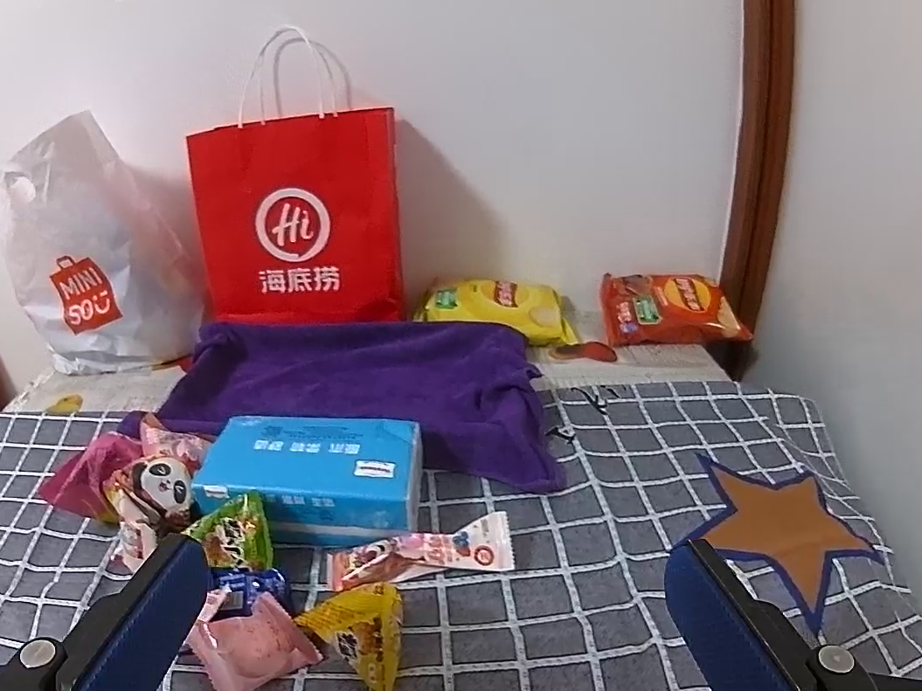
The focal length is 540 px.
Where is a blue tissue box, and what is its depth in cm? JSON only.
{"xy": [336, 483], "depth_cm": 34.6}
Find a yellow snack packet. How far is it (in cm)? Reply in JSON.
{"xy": [361, 621], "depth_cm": 25.8}
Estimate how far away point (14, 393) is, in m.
0.81
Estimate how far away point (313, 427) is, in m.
0.40
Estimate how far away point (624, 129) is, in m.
0.60
